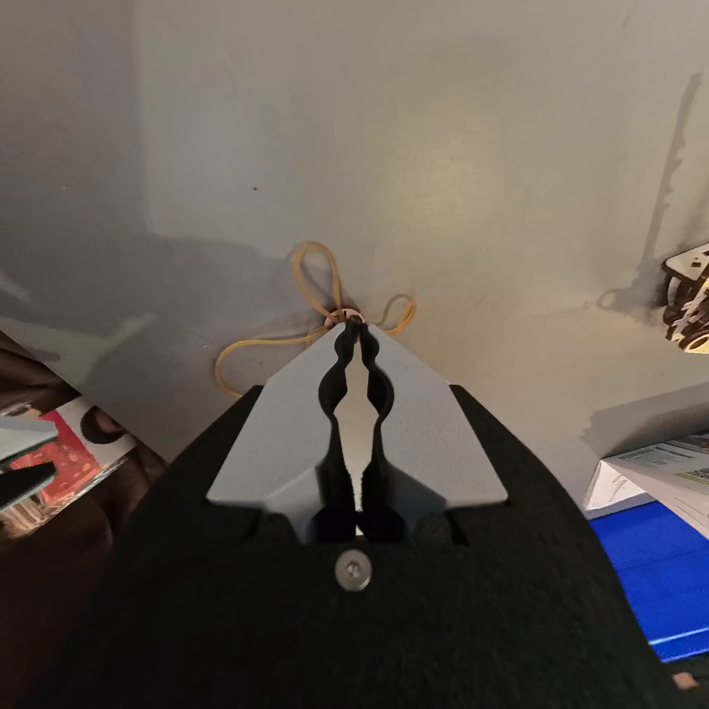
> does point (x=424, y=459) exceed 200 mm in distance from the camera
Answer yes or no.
no
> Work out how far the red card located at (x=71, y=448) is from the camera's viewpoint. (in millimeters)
175
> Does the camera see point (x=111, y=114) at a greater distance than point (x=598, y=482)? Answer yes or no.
no
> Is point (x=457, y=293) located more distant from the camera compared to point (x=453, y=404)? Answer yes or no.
yes
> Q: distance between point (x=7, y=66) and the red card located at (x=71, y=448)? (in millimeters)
170
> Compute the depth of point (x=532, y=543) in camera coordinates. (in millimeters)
56
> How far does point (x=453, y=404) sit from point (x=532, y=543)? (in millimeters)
38
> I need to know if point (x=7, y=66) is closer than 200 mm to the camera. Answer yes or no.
yes
